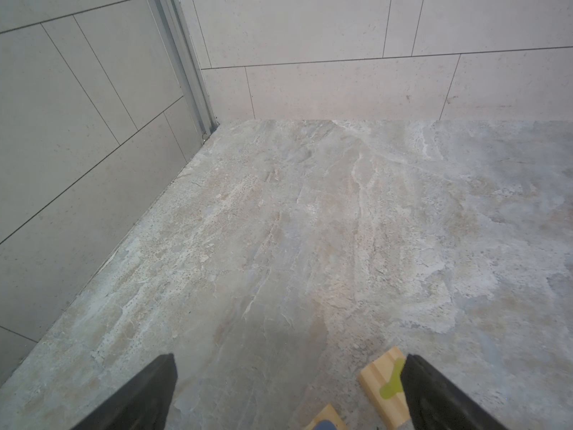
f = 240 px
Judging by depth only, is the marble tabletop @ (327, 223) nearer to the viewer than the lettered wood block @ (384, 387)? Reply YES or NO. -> NO
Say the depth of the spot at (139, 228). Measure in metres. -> Around 0.28 m.
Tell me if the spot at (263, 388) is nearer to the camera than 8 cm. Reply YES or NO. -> NO
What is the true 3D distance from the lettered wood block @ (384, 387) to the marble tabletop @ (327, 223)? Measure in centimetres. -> It's about 14 cm.
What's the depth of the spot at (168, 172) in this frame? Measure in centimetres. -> 41 cm, roughly.
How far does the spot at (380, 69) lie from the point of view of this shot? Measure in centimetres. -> Around 36 cm.
